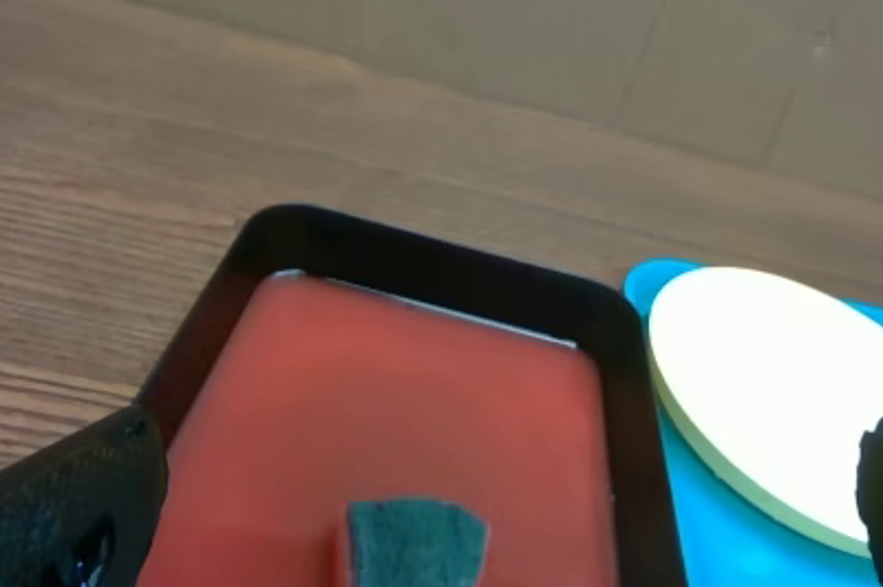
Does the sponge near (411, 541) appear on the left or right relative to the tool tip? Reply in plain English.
Aligning the TCP with the sponge near (411, 541) requires a shift to the left.

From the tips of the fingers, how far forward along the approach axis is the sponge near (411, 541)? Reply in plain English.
The fingertips would come level with the sponge near (411, 541) after a forward move of 82 mm.

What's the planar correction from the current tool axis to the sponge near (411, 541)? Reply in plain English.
The alignment correction needed for the sponge near (411, 541) in the gripper's own frame is 32 mm to the left and 124 mm down.

